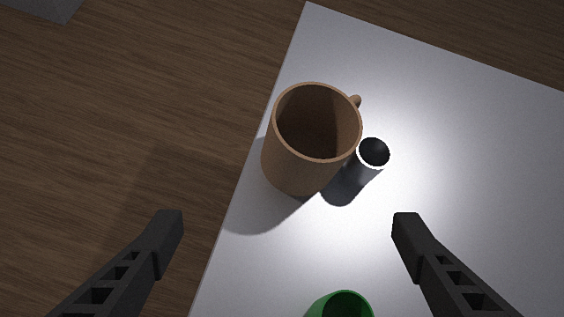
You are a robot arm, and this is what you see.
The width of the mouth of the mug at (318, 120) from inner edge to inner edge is 81 mm.
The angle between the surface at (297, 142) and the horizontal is 0 deg.
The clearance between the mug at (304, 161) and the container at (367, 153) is 6 mm.
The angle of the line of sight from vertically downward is 27 deg.
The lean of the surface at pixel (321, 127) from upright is 0 deg.
